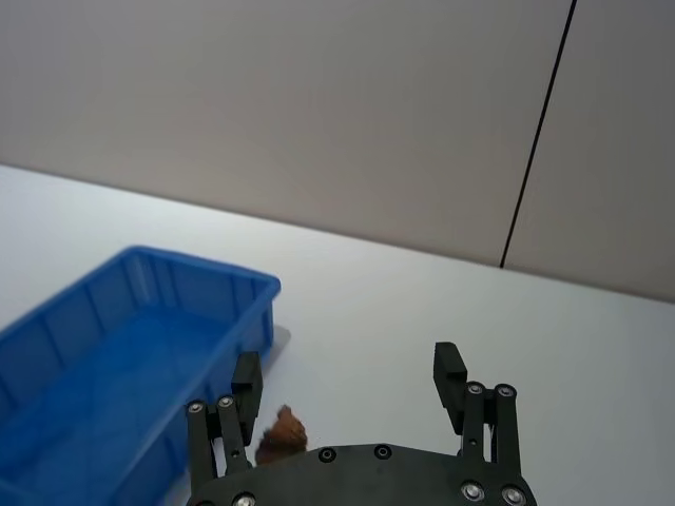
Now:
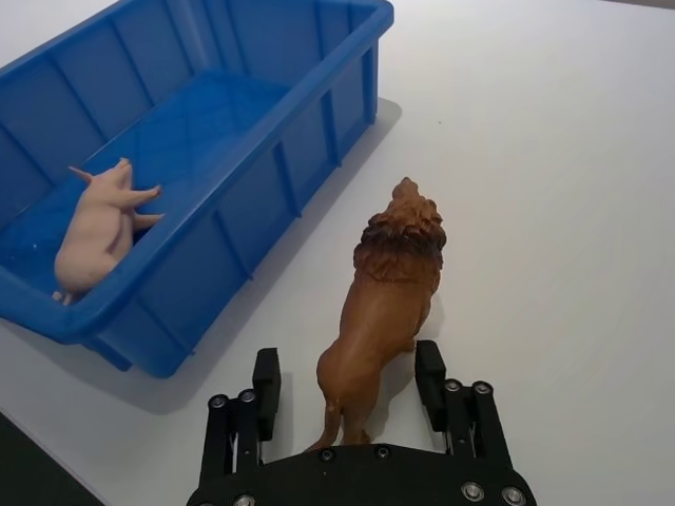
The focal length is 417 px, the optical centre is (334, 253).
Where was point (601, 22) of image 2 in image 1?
[418, 266]
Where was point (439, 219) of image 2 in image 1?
[303, 431]
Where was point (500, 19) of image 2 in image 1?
[357, 262]
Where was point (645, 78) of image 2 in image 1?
[442, 307]
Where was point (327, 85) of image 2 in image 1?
[240, 338]
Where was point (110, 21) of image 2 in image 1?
[85, 286]
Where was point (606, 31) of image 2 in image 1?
[421, 272]
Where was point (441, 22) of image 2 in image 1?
[318, 264]
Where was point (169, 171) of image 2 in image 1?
[118, 391]
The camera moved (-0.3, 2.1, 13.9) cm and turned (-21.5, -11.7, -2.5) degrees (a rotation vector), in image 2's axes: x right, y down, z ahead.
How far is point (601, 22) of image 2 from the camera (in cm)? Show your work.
Same point in image 1: (418, 266)
Lens distortion: small
Without the rotation = (418, 266) rotated by (21.5, 11.7, 2.5) degrees = (524, 105)
Parallax in y = 105 − 22 = 83 px
Pixels from centre = 105 − 253 = -148 px
Depth = (focal length × move down − pixels from centre × move ahead) ÷ parallax = (417 × 2.1 − (-148) × 13.9) ÷ 83 = (875.7 − (-2057.2)) ÷ 83 = 2932.9 ÷ 83 = 35.3 cm
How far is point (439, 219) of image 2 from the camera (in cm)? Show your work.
Same point in image 1: (303, 431)
Lens distortion: small
Without the rotation = (303, 431) rotated by (21.5, 11.7, 2.5) degrees = (385, 265)
Parallax in x = 385 − 439 = -54 px
Pixels from centre = 385 − 334 = 51 px
Depth = (focal length × move right − pixels from centre × move ahead) ÷ parallax = (417 × (-0.3) − 51 × 13.9) ÷ (-54) = (-125.1 − 708.9) ÷ (-54) = -834 ÷ (-54) = 15.4 cm
